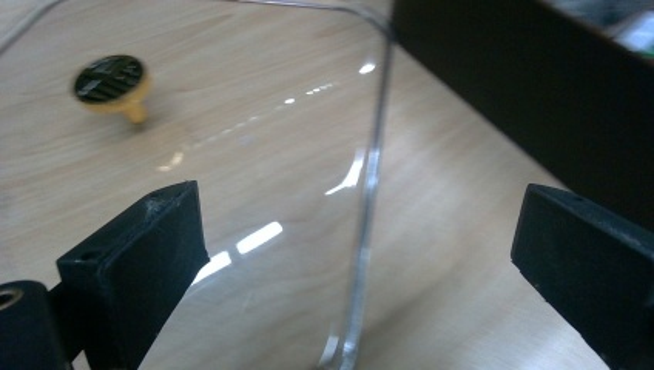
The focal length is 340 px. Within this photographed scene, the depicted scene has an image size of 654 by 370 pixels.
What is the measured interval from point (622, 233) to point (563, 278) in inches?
0.66

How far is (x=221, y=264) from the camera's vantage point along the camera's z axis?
140 millimetres

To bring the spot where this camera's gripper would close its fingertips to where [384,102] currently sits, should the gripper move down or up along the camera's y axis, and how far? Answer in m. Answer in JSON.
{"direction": "up", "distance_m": 0.052}

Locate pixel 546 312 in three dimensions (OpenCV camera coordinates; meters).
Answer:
(0.085, 0.049, 0.127)

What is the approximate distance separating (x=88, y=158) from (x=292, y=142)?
10.4 centimetres

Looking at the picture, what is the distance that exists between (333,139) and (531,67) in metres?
0.093

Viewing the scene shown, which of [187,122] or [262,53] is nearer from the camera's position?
[187,122]

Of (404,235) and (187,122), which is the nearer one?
(404,235)

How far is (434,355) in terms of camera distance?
120mm

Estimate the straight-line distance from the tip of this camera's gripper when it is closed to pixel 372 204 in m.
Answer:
0.041

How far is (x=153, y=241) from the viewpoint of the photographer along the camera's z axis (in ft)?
0.218

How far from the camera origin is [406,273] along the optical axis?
0.136 metres

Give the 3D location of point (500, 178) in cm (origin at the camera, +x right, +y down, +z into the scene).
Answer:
(8.3, -0.3, 15.8)

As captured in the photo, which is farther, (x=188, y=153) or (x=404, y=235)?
(x=188, y=153)

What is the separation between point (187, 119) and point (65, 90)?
8.1cm

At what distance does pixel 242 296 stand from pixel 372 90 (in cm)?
12.8

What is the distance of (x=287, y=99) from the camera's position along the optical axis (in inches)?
7.36

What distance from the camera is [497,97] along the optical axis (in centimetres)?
16.4

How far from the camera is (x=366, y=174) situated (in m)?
0.160

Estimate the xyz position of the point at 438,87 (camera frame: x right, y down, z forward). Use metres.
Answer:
(0.064, -0.055, 0.189)

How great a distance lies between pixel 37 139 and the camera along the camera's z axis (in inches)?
6.93

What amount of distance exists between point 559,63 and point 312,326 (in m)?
0.141

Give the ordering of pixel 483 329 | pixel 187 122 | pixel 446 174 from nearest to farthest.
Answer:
pixel 483 329
pixel 446 174
pixel 187 122

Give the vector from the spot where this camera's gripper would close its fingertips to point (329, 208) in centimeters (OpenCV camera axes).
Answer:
(-0.9, 0.4, 3.9)

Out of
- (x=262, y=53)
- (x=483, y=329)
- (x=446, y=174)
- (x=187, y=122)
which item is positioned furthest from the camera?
(x=262, y=53)

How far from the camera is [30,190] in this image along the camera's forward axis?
0.160 m

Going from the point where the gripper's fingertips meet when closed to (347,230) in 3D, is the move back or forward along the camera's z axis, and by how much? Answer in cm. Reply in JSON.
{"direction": "forward", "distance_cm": 3.4}
